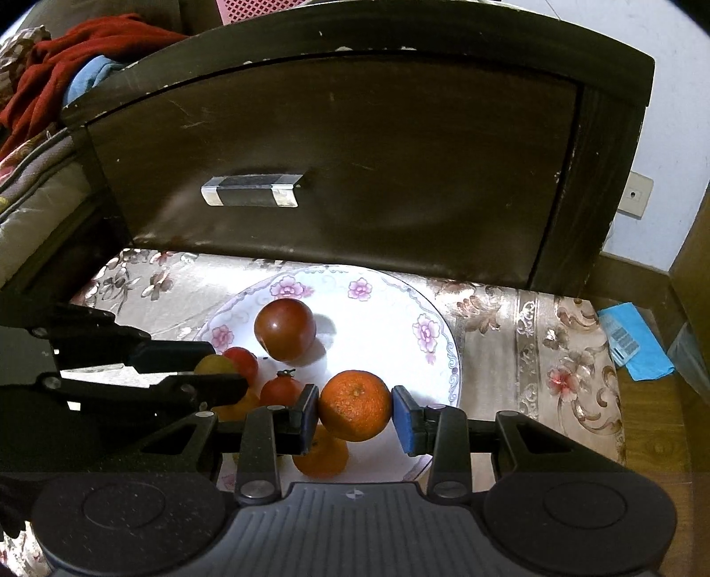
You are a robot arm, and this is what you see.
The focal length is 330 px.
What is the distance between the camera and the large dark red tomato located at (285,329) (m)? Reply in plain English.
The large dark red tomato located at (285,329) has a depth from the camera of 0.205 metres.
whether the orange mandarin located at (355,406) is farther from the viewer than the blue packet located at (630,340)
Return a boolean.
False
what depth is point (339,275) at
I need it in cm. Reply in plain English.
In camera coordinates, point (339,275) has a depth of 24.6 centimetres.
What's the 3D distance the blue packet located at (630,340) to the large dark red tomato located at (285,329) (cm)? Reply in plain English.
The distance of the blue packet located at (630,340) from the large dark red tomato located at (285,329) is about 69.8 centimetres.
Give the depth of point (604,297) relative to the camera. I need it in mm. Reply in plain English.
From the lens, point (604,297) is about 617 millimetres away.
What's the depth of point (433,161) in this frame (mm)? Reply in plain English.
The distance between the lens and point (433,161) is 194 millimetres.
